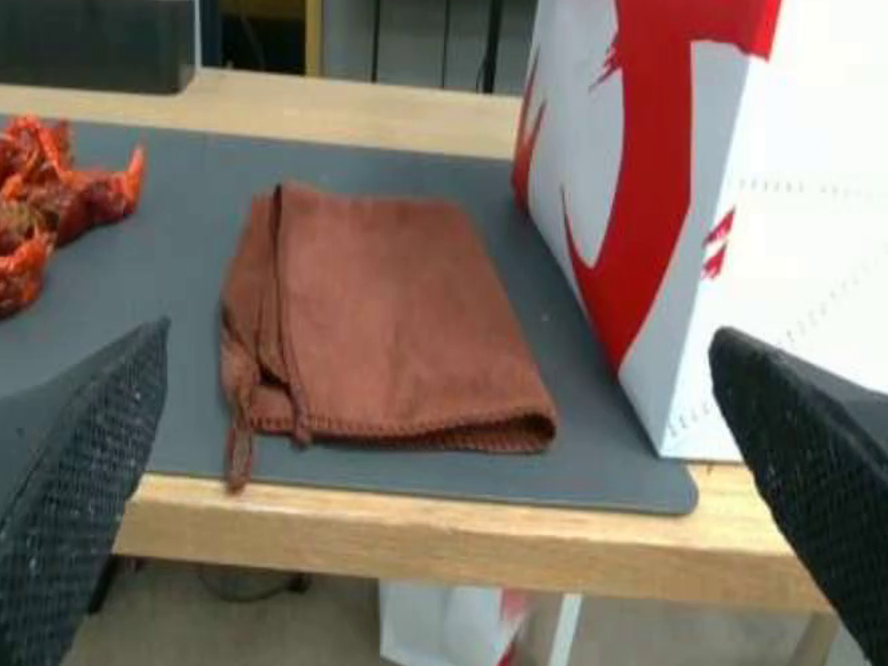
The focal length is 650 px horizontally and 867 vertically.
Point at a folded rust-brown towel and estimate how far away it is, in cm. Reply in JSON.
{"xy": [375, 316], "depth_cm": 35.9}
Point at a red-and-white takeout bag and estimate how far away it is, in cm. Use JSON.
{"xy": [796, 123], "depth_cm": 24.9}
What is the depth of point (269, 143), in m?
0.645
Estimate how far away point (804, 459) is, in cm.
9.6
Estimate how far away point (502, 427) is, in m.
0.312
